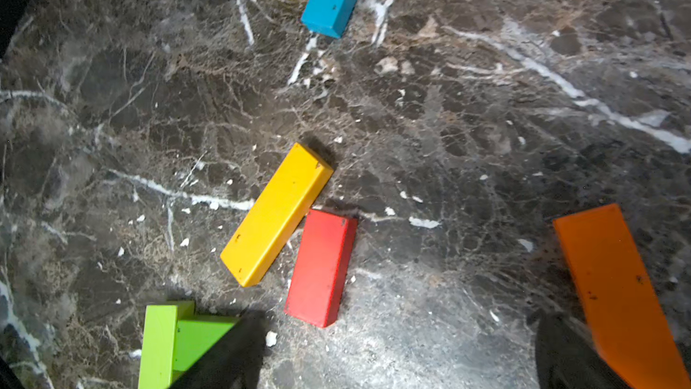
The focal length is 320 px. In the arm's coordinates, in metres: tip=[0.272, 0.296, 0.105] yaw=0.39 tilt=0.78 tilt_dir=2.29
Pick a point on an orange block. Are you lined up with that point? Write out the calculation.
Orange block: at (618, 301)
Spot straight below the gripper: (443, 289)
Gap right in the picture ≈ 0.082 m
Gap up in the picture ≈ 0.001 m
Picture right, in the arm's axes = (cos(yaw), sin(yaw)) = (cos(0.39), sin(0.39)) = (0.925, 0.380)
Picture up, in the arm's axes = (-sin(yaw), cos(yaw)) = (-0.380, 0.925)
Move = gap right × picture right + gap up × picture up = 0.082 × (0.925, 0.380) + 0.001 × (-0.380, 0.925) = (0.075, 0.032) m
New position = tip + move = (0.272, 0.296) + (0.075, 0.032) = (0.347, 0.328) m
Distance to move = √(0.075² + 0.032²) = 0.082 m
Lined up (within 0.02 m)? 0.082 ≥ 0.02, so no
